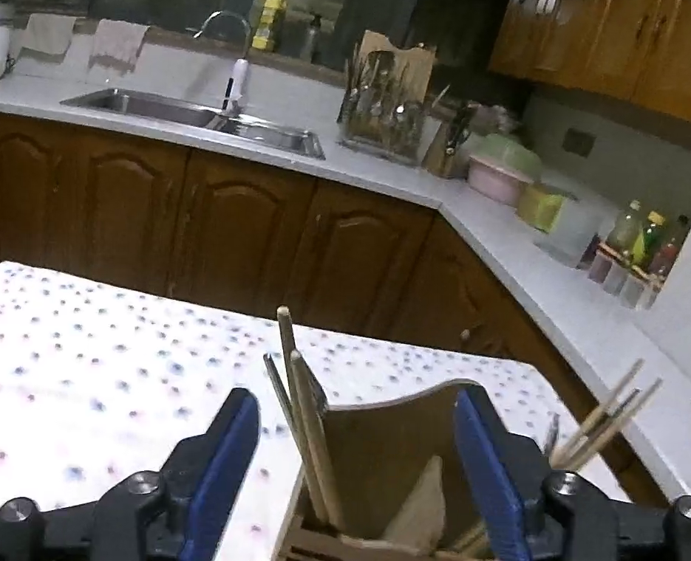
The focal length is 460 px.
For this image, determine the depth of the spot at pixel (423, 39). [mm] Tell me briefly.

From the lens, the spot at pixel (423, 39) is about 1693 millimeters away.

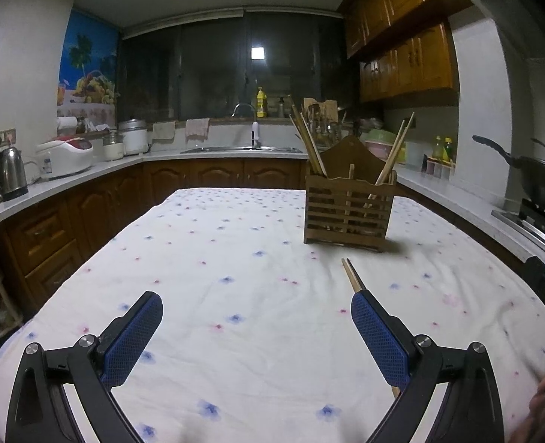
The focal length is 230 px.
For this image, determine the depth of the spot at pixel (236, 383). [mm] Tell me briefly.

From the lens, the spot at pixel (236, 383) is about 149 millimeters away.

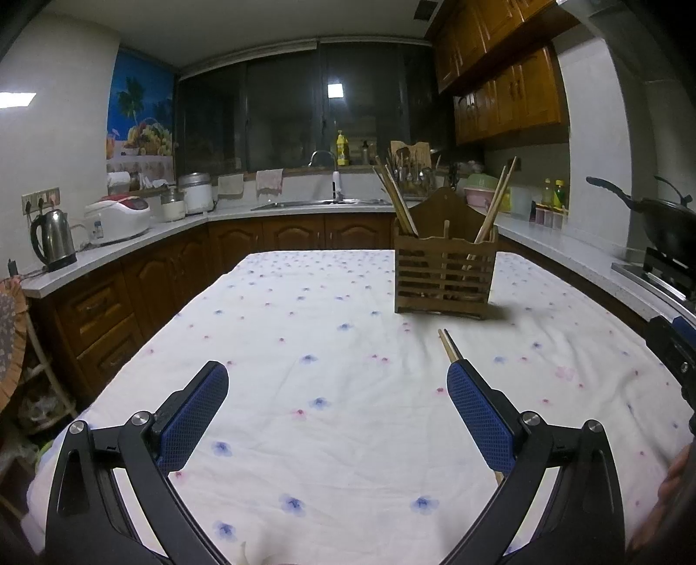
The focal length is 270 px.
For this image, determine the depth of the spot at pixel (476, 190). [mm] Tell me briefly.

From the lens, the spot at pixel (476, 190) is about 1496 millimeters away.

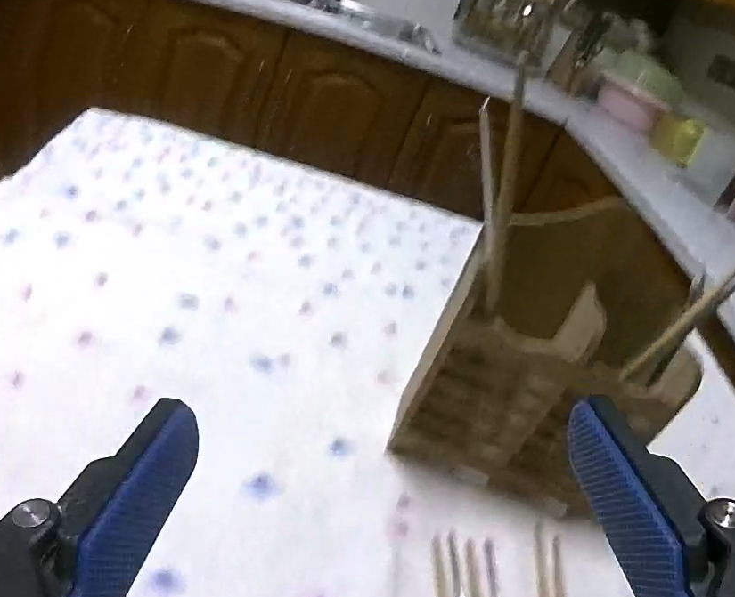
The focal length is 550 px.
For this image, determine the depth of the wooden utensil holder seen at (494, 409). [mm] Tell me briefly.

From the lens, the wooden utensil holder seen at (494, 409) is about 298 millimeters away.

